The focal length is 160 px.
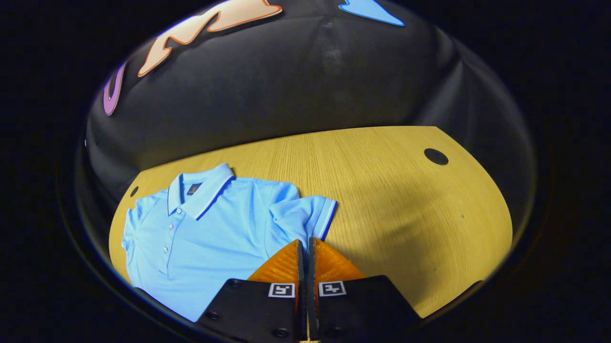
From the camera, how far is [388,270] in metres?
0.103

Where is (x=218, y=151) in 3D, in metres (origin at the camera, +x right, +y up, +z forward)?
(-0.211, 0.066, 0.322)

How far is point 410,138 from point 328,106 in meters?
0.190

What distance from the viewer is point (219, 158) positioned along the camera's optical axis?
0.975 feet

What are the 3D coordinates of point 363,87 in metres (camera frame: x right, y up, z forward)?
(0.115, 0.201, 0.243)

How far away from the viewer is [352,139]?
0.275 meters

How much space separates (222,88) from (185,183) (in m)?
0.233

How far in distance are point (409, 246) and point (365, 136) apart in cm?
24.1

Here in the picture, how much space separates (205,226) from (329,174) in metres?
0.199

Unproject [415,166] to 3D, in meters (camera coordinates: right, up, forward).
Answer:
(0.175, 0.017, 0.200)

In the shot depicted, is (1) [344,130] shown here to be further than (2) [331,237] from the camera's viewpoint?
Yes

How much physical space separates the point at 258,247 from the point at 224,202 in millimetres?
101

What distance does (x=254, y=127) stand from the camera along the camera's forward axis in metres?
0.297

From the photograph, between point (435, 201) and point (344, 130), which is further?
point (344, 130)

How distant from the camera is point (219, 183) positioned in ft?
0.731

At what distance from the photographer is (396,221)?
0.141m

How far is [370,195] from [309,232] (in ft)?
0.294

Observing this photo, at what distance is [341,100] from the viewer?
0.876ft

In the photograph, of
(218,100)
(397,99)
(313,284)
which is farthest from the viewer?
(397,99)

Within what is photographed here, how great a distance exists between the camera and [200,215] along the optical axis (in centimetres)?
18.2

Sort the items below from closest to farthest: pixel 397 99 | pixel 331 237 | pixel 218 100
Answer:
1. pixel 331 237
2. pixel 218 100
3. pixel 397 99

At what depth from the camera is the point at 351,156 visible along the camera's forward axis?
0.237 meters

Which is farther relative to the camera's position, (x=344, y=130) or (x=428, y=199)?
(x=344, y=130)
